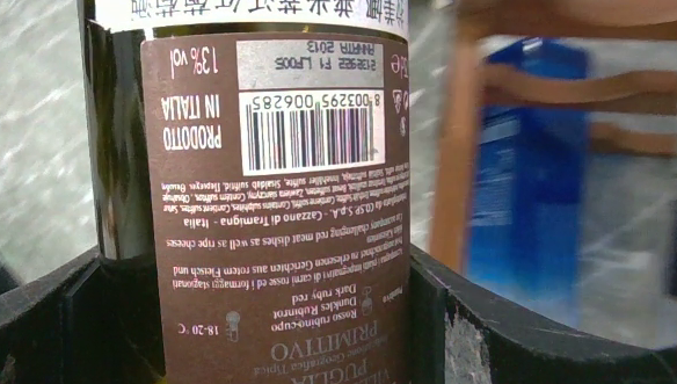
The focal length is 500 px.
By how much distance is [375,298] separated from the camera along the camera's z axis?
10.1 centimetres

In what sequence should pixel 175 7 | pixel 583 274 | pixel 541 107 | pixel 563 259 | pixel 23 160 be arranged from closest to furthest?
pixel 175 7 < pixel 541 107 < pixel 563 259 < pixel 583 274 < pixel 23 160

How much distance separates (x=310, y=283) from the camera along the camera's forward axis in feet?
0.298

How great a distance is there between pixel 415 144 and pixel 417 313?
371mm

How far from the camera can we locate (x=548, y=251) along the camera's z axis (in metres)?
0.371

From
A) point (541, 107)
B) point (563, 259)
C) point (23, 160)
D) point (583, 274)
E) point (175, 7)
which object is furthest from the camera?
point (23, 160)

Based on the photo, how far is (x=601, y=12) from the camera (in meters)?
0.227

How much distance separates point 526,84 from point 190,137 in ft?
0.957

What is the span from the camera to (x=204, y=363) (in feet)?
0.290

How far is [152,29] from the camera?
0.083 m

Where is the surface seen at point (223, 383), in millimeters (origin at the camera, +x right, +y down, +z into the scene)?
(-21, 34, 88)

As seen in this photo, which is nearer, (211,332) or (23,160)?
(211,332)

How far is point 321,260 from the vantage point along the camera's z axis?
91mm

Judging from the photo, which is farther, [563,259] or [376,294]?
[563,259]

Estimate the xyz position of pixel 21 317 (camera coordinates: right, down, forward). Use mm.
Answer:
(-53, 21, 79)

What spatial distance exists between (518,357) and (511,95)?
28.7 centimetres

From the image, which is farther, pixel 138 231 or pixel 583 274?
pixel 583 274

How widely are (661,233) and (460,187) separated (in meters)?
0.303

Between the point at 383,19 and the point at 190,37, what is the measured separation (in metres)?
0.037

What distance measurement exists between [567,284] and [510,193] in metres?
0.076

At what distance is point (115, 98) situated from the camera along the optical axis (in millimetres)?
88

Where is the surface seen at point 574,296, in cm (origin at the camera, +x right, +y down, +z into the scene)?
(16.6, 7.4, 37.4)

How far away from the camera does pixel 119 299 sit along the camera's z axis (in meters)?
0.097
